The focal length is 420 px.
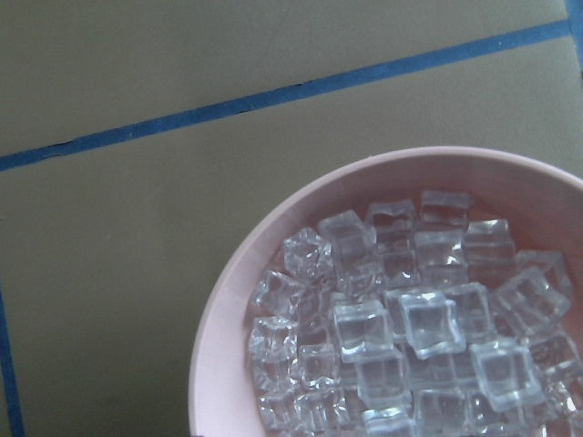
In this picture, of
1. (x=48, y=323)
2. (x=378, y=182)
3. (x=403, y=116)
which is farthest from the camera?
(x=48, y=323)

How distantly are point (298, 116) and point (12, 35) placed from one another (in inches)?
8.39

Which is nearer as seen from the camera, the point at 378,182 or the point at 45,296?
the point at 378,182

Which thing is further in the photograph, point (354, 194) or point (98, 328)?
point (98, 328)

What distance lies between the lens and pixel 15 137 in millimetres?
292

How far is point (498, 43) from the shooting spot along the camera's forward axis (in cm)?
25.9

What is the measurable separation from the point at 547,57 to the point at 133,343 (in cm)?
31.7

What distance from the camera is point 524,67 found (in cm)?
25.7

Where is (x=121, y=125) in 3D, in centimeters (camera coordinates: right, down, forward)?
(-11.5, -6.2, 28.4)

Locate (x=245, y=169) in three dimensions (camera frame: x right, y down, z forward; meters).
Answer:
(-0.031, -0.031, 0.274)

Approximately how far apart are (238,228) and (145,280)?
72 millimetres

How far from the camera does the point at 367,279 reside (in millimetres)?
209

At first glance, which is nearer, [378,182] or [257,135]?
[378,182]

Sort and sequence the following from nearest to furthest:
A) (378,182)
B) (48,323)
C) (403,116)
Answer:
1. (378,182)
2. (403,116)
3. (48,323)

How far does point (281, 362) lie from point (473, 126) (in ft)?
0.59

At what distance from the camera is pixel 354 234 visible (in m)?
0.21

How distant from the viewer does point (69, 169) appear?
287mm

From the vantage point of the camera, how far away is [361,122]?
26.6 centimetres

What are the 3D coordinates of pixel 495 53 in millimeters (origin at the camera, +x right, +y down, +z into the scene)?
(125, -101, 259)

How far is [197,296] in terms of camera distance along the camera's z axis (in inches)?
10.80

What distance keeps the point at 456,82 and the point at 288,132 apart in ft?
0.36

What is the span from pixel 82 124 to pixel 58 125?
0.057 ft

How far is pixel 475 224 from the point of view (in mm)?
208
